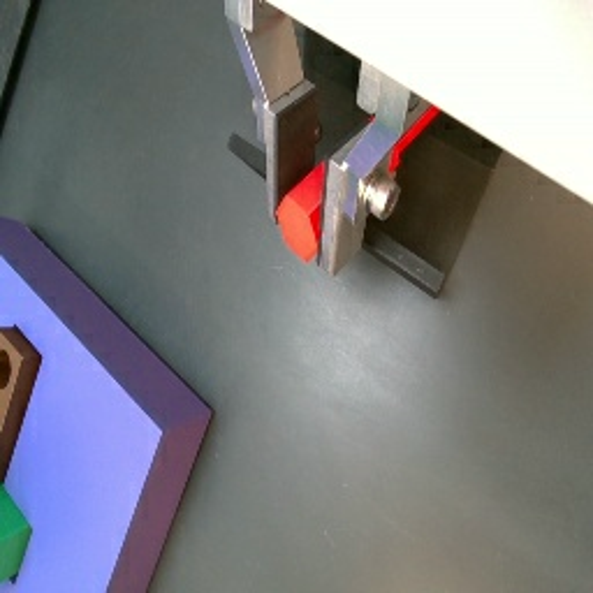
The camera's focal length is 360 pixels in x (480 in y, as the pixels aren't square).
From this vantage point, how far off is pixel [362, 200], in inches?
~4.7 inches
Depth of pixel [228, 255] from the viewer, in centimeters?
~24.7 centimeters
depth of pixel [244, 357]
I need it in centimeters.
~24.0 centimeters
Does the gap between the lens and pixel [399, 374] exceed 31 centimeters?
Nope
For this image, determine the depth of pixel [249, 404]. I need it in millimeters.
~237 millimeters
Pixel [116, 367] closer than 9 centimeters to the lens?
Nope
